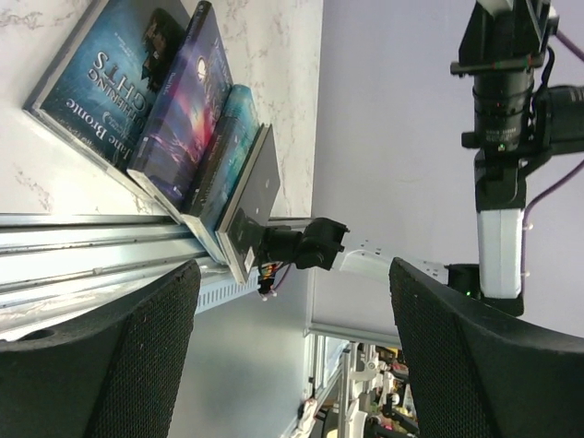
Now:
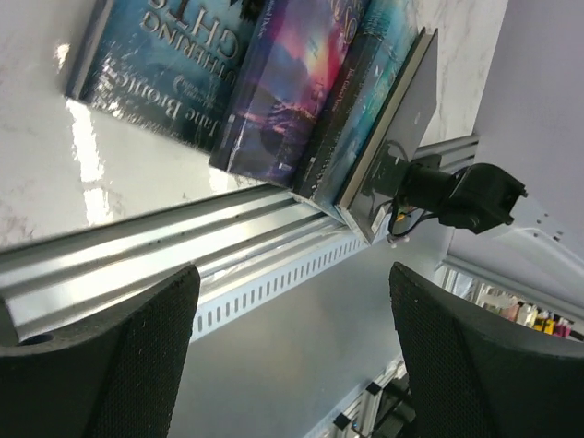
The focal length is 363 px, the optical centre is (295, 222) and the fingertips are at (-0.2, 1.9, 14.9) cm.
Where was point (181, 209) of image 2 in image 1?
[92, 220]
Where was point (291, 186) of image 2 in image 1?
[181, 210]
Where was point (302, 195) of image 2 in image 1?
[191, 214]
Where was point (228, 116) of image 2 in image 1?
[143, 138]
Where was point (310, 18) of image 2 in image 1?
[193, 93]
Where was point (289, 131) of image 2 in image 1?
[181, 164]
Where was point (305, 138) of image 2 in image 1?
[191, 177]
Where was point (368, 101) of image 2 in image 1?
[232, 158]
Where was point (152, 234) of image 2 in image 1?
[67, 235]
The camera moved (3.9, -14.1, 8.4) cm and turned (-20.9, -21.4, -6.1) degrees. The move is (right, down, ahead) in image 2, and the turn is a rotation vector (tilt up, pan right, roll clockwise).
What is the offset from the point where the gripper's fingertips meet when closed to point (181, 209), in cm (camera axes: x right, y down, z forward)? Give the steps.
In image 1: (92, 220)
Lens distortion: small
With the camera's turn undone = (92, 220) rotated by (20.9, 21.4, 6.1) degrees = (246, 75)
Disparity in y = 75 - 209 = -134 px
Pixels from centre = 75 - 222 = -147 px
Depth = (focal length · move down - pixels from centre · move ahead) / disparity = (363 · (-14.1) - (-147) · 8.4) / (-134) = (-5118.3 - (-1234.8)) / (-134) = -3883.5 / (-134) = 29.0 cm
Right of the camera = (x - centre x) · depth / focal length = (181 - 295) · 29.0 / 363 = -9.1 cm
Down from the camera = (y - centre y) · depth / focal length = (209 - 222) · 29.0 / 363 = -1.0 cm
Offset = (right, down, depth) - fingertips = (-9.1, -1.0, 29.0) - (-0.2, 1.9, 14.9) = (-8.9, -2.9, 14.1) cm
Is that point where the fingertips would close? no
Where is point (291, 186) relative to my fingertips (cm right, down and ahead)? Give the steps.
In image 1: (181, 210)
Lens distortion: small
With the camera's turn undone = (181, 210) rotated by (20.9, 21.4, 6.1) degrees = (327, 66)
Disparity in y = 66 - 186 = -120 px
Pixels from centre = 66 - 222 = -156 px
Depth = (focal length · move down - pixels from centre · move ahead) / disparity = (363 · (-14.1) - (-156) · 8.4) / (-120) = (-5118.3 - (-1310.4)) / (-120) = -3807.9 / (-120) = 31.7 cm
Right of the camera = (x - centre x) · depth / focal length = (291 - 295) · 31.7 / 363 = -0.3 cm
Down from the camera = (y - centre y) · depth / focal length = (186 - 222) · 31.7 / 363 = -3.1 cm
Offset = (right, down, depth) - fingertips = (-0.3, -3.1, 31.7) - (-0.2, 1.9, 14.9) = (-0.1, -5.0, 16.8) cm
Is that point where the fingertips would close? no
